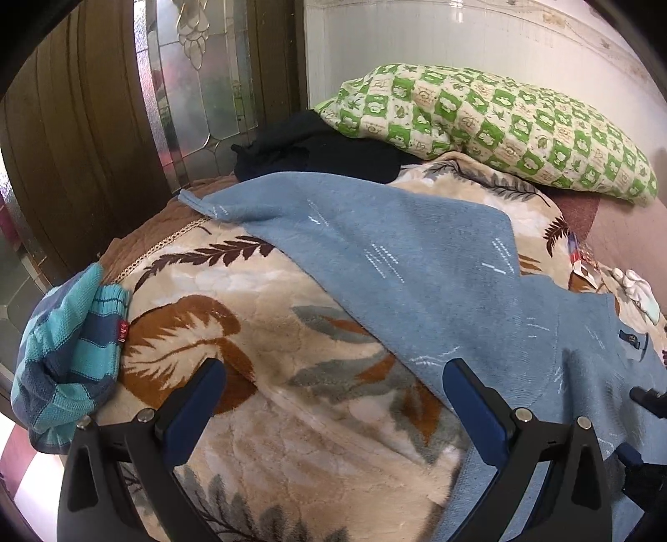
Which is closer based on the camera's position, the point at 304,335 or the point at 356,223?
the point at 304,335

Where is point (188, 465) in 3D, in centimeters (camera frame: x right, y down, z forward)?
(-9.8, 12.0, 12.2)

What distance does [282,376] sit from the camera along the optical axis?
170mm

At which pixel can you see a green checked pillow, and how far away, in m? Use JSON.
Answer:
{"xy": [492, 125], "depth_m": 0.265}

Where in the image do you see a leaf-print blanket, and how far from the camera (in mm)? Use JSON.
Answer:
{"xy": [258, 342], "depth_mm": 185}

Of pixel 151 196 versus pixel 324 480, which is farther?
pixel 151 196

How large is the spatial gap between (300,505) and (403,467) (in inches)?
2.68

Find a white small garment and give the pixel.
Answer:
[638,292]

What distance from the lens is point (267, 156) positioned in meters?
0.359

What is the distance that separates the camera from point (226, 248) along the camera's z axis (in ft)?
0.879

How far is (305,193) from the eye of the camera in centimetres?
28.1

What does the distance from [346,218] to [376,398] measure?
0.177m

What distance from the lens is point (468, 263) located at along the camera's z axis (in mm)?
180

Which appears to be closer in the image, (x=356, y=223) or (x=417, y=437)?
(x=417, y=437)

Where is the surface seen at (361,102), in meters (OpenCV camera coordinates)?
(0.044, -0.280, 0.315)

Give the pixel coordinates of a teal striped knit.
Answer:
(66, 355)

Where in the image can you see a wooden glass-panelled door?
(125,104)

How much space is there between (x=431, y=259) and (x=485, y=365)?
98mm

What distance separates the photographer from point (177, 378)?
16.1cm

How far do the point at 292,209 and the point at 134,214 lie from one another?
22.75 inches

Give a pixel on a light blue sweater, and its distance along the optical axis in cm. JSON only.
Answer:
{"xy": [420, 267], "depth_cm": 21.2}

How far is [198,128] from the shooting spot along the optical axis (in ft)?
1.880

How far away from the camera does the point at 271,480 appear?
4.81 inches
